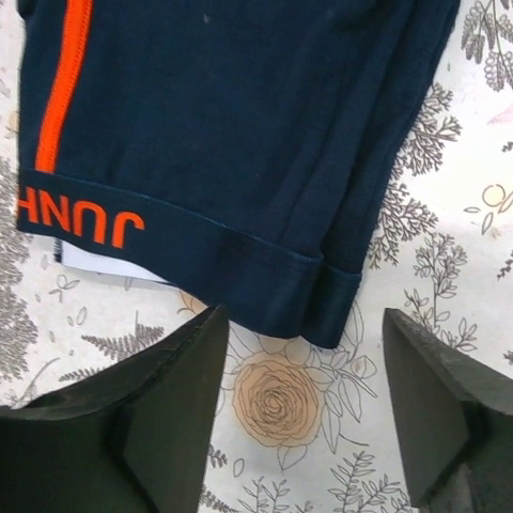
the orange lettering at (123, 216) offset left or right of the gripper = left by 7.6 cm
the underwear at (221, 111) horizontal offset from tool tip = left by 3.1 cm
